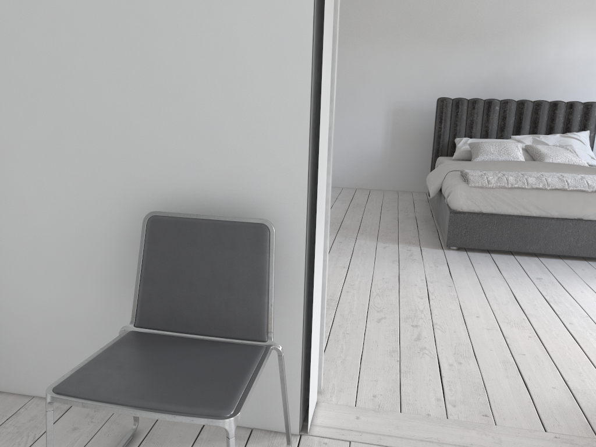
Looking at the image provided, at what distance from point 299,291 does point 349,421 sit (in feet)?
1.87

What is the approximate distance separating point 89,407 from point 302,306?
726 millimetres

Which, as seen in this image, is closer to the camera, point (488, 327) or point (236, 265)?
point (236, 265)

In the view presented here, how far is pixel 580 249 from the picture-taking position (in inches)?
151

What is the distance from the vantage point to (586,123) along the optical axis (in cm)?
549

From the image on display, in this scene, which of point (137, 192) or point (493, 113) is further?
point (493, 113)

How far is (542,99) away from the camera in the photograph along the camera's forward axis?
5.97 m

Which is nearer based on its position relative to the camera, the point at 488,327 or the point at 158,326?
the point at 158,326

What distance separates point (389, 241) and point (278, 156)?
280 cm

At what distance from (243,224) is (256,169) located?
19cm

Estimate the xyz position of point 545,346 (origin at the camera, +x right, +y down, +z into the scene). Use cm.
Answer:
(121, 61, 252)

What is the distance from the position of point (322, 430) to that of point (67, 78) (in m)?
1.47

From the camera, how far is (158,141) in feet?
5.43

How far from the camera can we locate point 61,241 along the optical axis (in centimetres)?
181

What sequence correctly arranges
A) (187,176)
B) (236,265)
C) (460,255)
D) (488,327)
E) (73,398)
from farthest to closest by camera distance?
1. (460,255)
2. (488,327)
3. (187,176)
4. (236,265)
5. (73,398)

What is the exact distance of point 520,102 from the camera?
556 centimetres

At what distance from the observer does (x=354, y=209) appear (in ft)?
17.8

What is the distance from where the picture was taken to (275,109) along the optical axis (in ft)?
5.13

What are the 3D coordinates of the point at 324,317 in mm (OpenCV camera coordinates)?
(101, 366, 1972)

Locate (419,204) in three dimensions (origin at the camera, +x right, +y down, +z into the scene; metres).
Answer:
(1.36, -0.20, 5.77)

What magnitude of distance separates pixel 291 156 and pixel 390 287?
6.05 ft

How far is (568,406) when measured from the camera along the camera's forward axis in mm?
2027

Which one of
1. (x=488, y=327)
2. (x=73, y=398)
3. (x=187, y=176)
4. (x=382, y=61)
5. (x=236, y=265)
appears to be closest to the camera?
(x=73, y=398)
